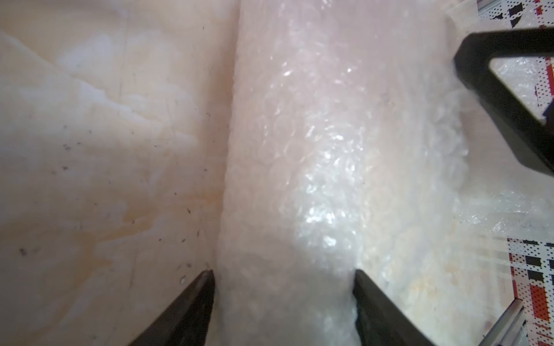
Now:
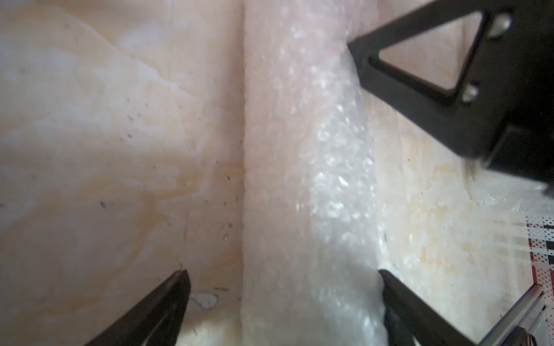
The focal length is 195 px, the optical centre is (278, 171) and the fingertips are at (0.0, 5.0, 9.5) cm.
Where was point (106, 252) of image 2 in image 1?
[26, 309]
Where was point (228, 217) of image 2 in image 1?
[187, 256]
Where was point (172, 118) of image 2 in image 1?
[121, 145]
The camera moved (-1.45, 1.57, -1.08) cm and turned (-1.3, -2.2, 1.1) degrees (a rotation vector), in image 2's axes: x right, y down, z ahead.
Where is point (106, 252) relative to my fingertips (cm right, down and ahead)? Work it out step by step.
Match in image 1: (26, 309)
Lens distortion: small
Without the rotation = (26, 309) rotated by (1.3, 2.2, -1.1) degrees = (51, 301)
Disparity in x = 51 − 106 = -55 px
Pixels from centre = 51 − 278 = -227 px
Depth = (focal length × move right − pixels from centre × move ahead) ÷ disparity = (195 × (-1.45) − (-227) × (-1.08)) ÷ (-55) = (-282.75 − 245.16) ÷ (-55) = -527.91 ÷ (-55) = 9.6 cm
Right of the camera ≈ -8.5 cm
Down from the camera ≈ 3.8 cm
Offset = (right, down, depth) − fingertips = (-8.5, 3.8, 9.6) − (0.0, 5.0, 9.5) = (-8.5, -1.2, 0.1) cm
Would closing now pinch that exact spot? no
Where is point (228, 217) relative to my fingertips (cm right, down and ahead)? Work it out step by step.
Match in image 1: (187, 256)
Lens distortion: small
Without the rotation = (187, 256) rotated by (1.3, 2.2, -1.1) degrees = (198, 251)
Disparity in y = 251 − 217 = 34 px
Pixels from centre = 251 − 171 = 80 px
Depth = (focal length × move down − pixels from centre × move ahead) ÷ disparity = (195 × 1.57 − 80 × (-1.08)) ÷ 34 = (306.15 − (-86.4)) ÷ 34 = 392.55 ÷ 34 = 11.5 cm
Right of the camera = (x − centre x) × depth ÷ focal length = (228 − 278) × 11.5 ÷ 195 = -2.9 cm
Down from the camera = (y − centre y) × depth ÷ focal length = (217 − 171) × 11.5 ÷ 195 = 2.7 cm
Offset = (right, down, depth) − fingertips = (-2.9, 2.7, 11.5) − (0.0, 5.0, 9.5) = (-2.9, -2.3, 2.0) cm
Would closing now pinch that exact spot? no
